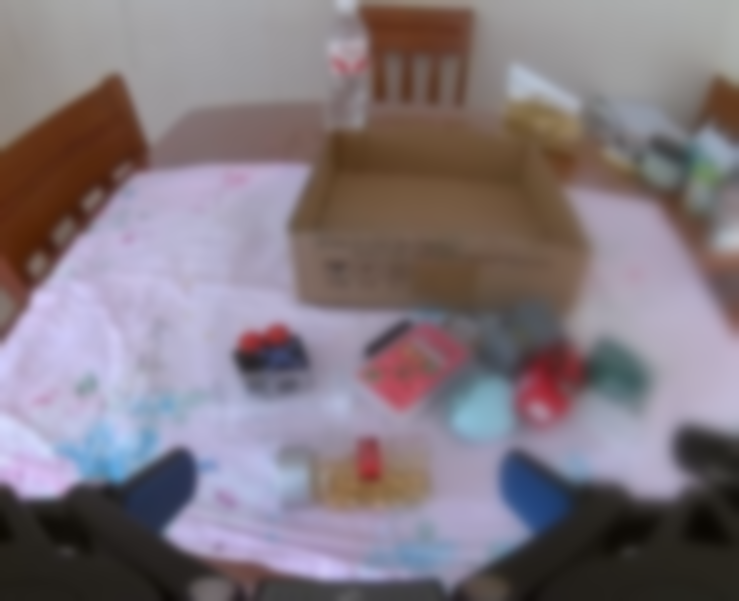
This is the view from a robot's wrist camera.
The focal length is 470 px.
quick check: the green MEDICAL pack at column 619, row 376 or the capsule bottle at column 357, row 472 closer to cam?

The capsule bottle.

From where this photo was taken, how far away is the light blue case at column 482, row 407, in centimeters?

Around 31 centimetres.

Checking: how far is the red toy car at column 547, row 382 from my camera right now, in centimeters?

Around 29 centimetres.

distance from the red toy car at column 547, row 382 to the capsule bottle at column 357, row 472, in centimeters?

Around 14 centimetres.

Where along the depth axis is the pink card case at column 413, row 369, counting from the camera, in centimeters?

Around 33 centimetres.

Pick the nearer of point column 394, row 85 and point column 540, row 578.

Point column 540, row 578.

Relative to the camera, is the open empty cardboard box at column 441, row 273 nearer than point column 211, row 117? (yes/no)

Yes.

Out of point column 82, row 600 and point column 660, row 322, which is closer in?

Point column 82, row 600.

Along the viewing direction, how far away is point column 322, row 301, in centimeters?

Around 40 centimetres.

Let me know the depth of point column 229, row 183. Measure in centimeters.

Around 57 centimetres.

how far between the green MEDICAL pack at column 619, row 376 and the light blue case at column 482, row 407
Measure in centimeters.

Around 11 centimetres.

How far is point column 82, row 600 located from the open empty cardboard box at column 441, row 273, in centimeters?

Around 35 centimetres.

